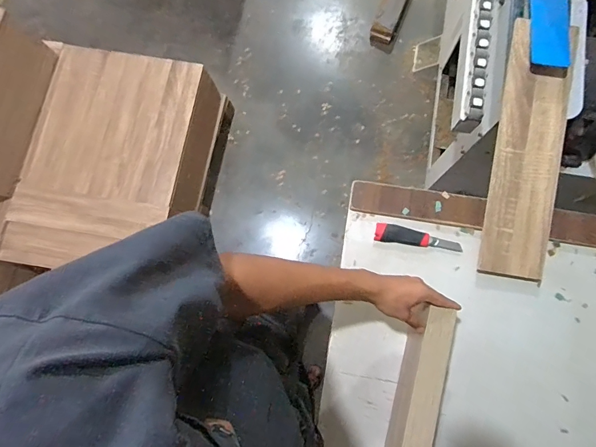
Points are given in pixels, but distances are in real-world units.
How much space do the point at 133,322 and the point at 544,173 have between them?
0.819 meters

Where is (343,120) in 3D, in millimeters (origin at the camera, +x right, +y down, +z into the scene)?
(225, -495, 1751)

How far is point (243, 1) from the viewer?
191.0 centimetres

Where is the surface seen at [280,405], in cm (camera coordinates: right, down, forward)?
(-2.3, 24.9, 51.2)

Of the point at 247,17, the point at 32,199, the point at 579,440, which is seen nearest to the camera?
the point at 579,440

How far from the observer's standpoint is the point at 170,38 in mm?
1963

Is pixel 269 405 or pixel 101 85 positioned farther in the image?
pixel 101 85

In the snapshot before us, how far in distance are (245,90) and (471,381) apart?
155.8cm

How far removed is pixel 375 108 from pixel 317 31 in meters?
0.515

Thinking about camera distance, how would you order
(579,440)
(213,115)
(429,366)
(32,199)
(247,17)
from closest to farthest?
(429,366) → (579,440) → (32,199) → (213,115) → (247,17)

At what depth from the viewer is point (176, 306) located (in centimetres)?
28.1

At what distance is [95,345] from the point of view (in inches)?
8.60

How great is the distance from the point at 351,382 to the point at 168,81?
1246 mm

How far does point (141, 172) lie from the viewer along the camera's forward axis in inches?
53.67

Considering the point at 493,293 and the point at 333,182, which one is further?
the point at 333,182

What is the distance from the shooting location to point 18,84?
130.8 cm

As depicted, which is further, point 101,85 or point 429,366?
point 101,85

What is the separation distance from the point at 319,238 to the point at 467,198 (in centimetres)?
94.6

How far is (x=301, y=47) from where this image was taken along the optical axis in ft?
6.087

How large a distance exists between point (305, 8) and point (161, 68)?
87.7 cm

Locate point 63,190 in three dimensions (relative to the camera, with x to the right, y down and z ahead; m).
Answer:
(-0.824, -0.118, 1.375)

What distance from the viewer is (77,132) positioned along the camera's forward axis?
140.8 centimetres

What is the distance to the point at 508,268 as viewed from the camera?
76.3 cm
